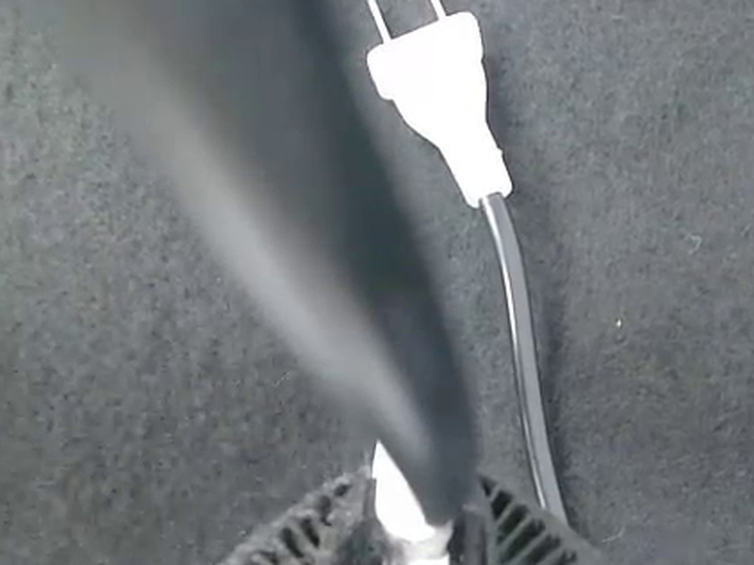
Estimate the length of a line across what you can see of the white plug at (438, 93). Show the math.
Physical size ≈ 2.0 cm
Endpoints: (394, 103), (484, 84)
Size in the image = √((484 − 394)² + (103 − 84)²) = 92 px
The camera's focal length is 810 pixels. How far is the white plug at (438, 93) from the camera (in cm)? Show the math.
Depth = focal length × physical size ÷ size in the image = 810 × 2.0 ÷ 92 = 17.6 cm
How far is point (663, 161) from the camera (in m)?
0.172
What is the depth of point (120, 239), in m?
0.179
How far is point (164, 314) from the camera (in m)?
0.178
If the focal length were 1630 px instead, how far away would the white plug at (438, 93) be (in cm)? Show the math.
Depth = focal length × physical size ÷ size in the image = 1630 × 2.0 ÷ 92 = 35.4 cm
